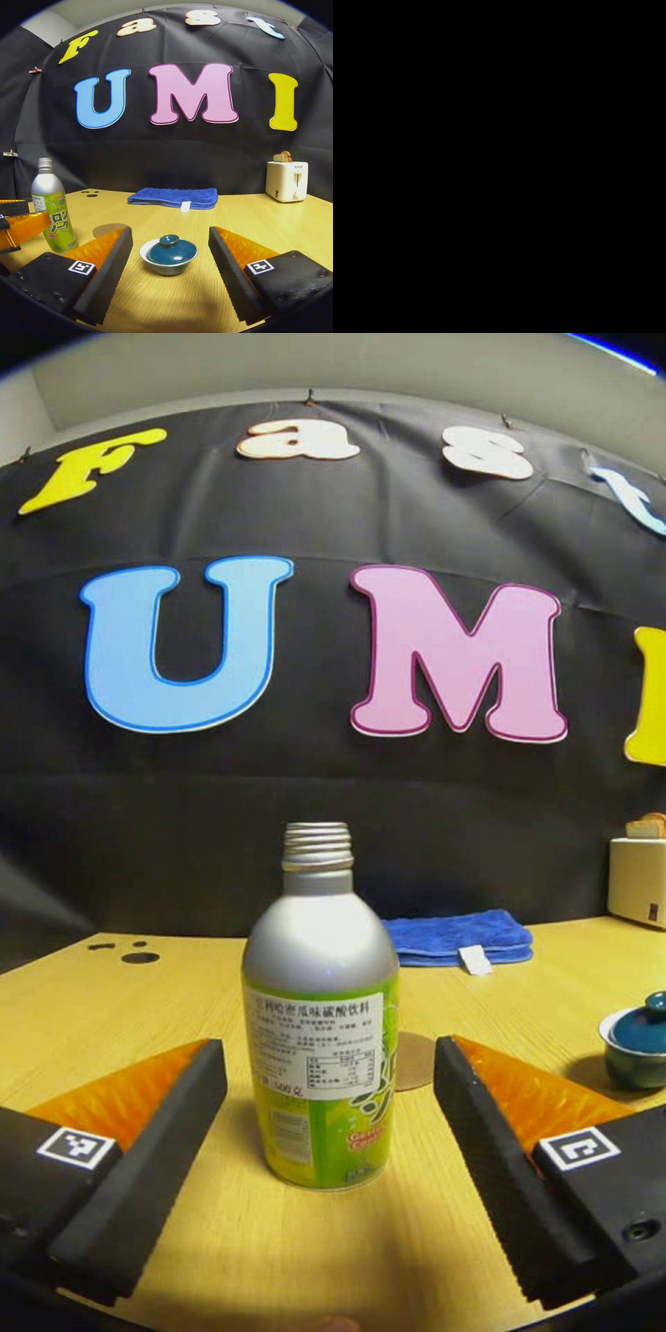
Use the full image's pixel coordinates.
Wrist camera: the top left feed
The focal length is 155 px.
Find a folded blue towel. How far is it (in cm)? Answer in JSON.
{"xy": [173, 197], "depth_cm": 61.9}
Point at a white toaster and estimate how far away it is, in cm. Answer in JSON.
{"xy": [286, 180], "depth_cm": 44.2}
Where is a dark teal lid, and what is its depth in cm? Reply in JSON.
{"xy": [172, 249], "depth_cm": 17.7}
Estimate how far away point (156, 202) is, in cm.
59.4
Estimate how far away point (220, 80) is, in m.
0.557
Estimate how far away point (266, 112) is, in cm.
55.4
